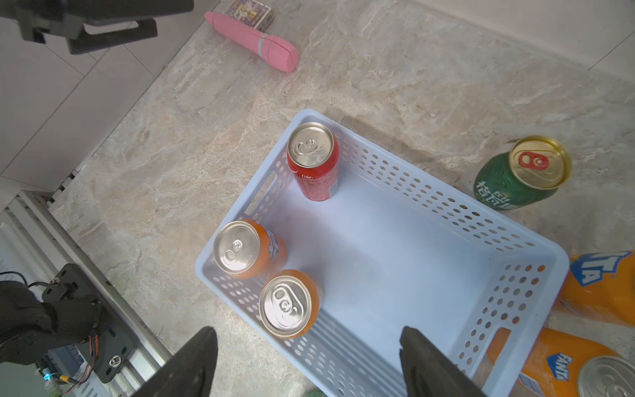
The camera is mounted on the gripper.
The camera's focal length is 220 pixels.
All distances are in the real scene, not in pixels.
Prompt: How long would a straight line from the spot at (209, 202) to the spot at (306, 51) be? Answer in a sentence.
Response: It comes to 33.4 cm.

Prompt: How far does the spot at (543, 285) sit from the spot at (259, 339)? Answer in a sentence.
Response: That's roughly 34.5 cm.

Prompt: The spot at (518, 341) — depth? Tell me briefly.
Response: 21.3 cm, roughly.

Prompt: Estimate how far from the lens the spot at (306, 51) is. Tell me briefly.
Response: Estimated at 44.3 cm.

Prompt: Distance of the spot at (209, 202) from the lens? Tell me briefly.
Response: Around 39.8 cm.

